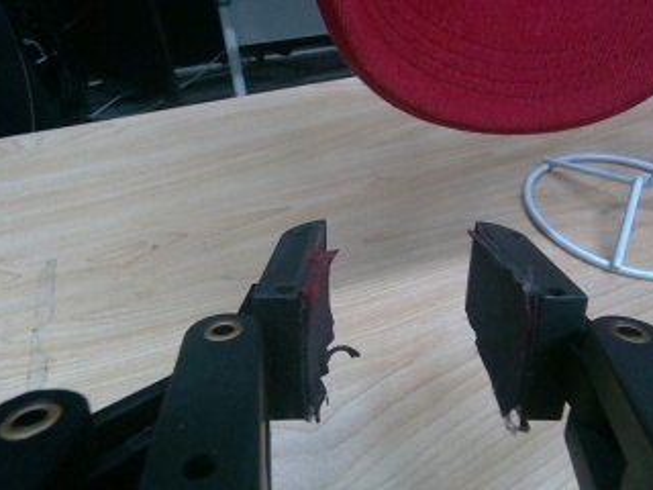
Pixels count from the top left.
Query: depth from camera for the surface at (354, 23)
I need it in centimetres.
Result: 12 cm.
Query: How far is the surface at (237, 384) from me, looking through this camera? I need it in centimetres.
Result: 6 cm.
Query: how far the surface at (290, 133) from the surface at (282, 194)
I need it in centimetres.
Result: 9 cm.
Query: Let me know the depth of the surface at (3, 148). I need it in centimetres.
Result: 40 cm.
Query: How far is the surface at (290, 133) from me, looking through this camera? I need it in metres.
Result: 0.40 m.
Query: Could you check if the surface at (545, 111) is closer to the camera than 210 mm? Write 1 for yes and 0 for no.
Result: 1
